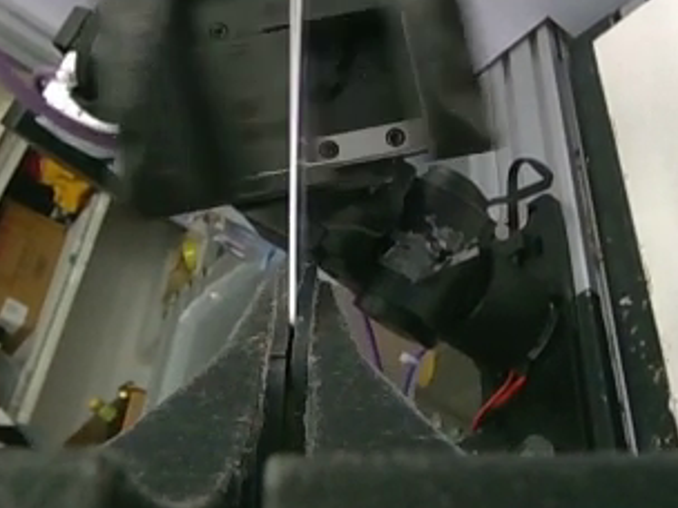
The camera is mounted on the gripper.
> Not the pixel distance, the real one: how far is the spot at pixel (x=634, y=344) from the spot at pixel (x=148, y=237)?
~250.5 cm
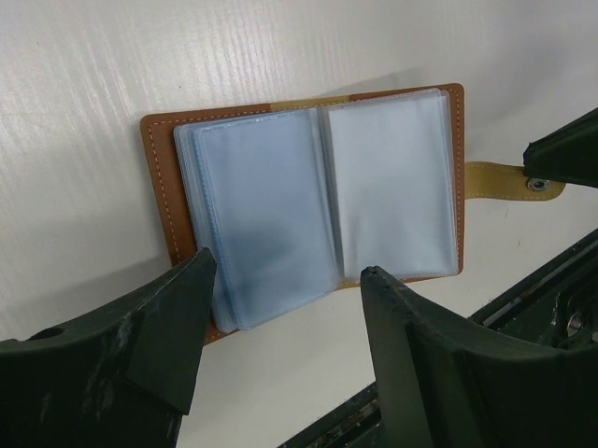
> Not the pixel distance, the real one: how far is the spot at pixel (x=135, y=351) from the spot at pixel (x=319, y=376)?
~15.7 cm
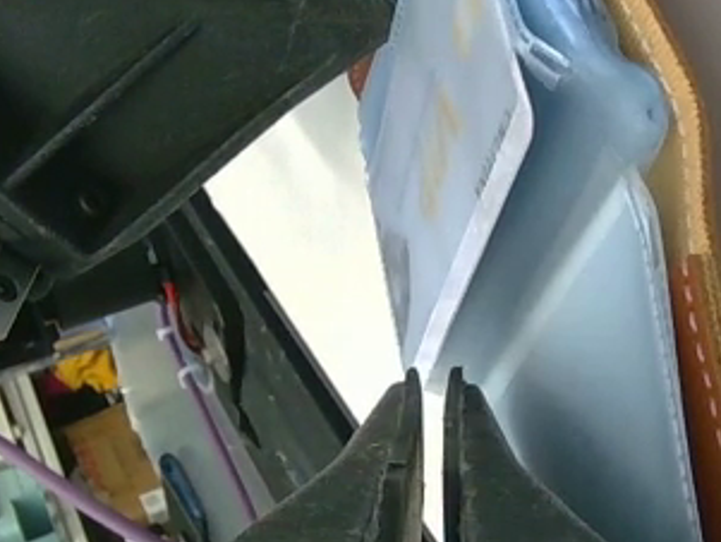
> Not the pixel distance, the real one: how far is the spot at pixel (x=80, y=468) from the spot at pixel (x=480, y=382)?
~257.1 cm
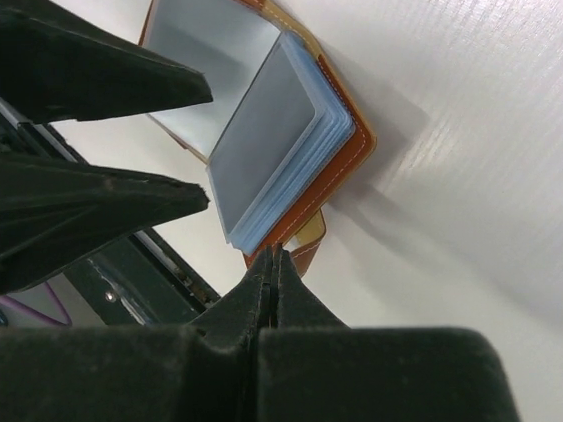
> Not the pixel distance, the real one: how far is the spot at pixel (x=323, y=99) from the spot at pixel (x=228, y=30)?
~6.9 cm
